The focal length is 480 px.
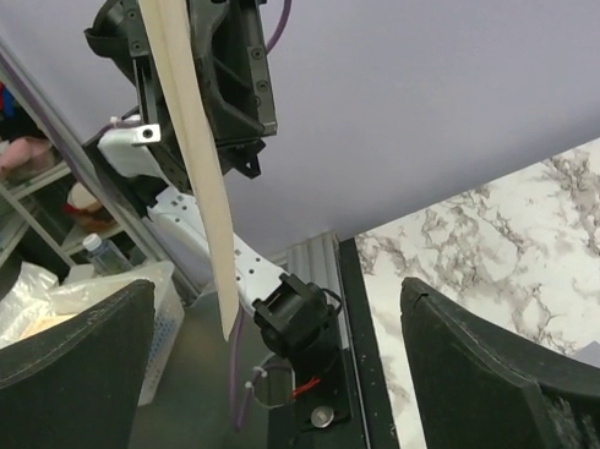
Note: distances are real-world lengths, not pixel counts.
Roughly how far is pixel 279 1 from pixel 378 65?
0.173 m

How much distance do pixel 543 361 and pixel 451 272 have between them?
0.635 m

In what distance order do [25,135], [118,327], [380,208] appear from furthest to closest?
1. [25,135]
2. [380,208]
3. [118,327]

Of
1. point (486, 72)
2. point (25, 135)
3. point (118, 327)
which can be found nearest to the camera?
point (118, 327)

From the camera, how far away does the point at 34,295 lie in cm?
94.7

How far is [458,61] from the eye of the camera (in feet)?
2.380

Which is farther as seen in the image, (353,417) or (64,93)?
(64,93)

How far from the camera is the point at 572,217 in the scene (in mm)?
666

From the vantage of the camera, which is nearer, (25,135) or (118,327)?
(118,327)

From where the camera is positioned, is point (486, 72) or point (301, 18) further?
point (486, 72)

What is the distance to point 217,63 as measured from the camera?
0.686ft

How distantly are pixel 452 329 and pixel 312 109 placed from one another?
688mm

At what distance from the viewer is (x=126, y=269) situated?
970 millimetres

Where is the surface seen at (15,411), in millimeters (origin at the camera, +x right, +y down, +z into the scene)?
(-45, 29, 74)

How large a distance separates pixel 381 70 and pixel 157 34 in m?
0.674

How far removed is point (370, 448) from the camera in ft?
1.777

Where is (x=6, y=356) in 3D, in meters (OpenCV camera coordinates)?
(-0.054, 0.024, 0.087)

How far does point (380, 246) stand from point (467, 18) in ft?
1.212

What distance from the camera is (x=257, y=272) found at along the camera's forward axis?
591 millimetres

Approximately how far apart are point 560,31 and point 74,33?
705 millimetres

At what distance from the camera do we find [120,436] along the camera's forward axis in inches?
4.67

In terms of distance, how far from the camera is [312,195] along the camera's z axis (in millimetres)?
851

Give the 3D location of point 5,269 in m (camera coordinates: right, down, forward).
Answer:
(-1.534, 0.236, 2.470)
